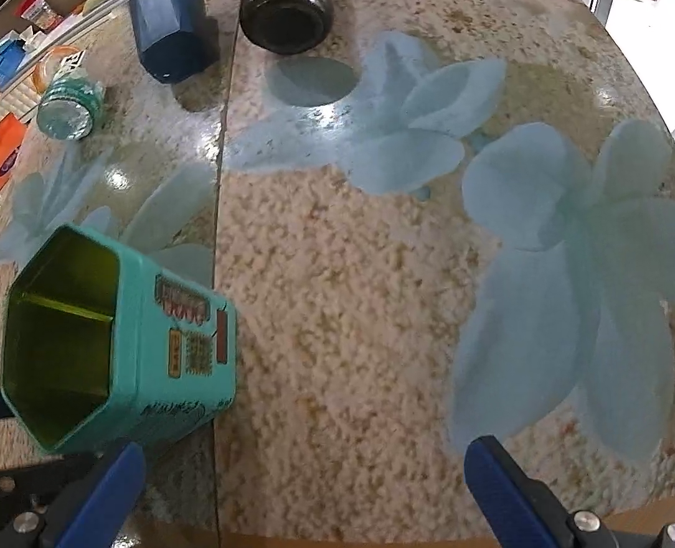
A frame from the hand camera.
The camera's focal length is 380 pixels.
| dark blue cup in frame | yes |
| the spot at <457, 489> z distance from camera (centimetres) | 15.1 |
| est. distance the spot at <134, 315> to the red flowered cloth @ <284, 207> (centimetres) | no red flowered cloth in this image |
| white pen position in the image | not in frame |
